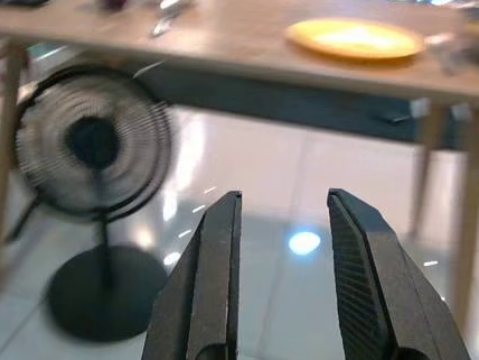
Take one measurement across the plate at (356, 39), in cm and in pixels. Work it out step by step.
True size: about 20.6 cm
Opposite edges: (288, 28), (421, 50)
Apparent size = sqrt((421 - 288)^2 + (50 - 28)^2) = 135 px
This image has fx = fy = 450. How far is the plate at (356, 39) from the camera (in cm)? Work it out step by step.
Distance = focal length * true size / apparent size = 450 * 20.6 / 135 = 68.7 cm
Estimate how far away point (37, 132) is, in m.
0.881
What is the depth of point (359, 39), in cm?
72.1
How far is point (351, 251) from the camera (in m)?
0.085
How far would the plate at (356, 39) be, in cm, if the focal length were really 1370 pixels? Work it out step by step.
Distance = focal length * true size / apparent size = 1370 * 20.6 / 135 = 209.1 cm
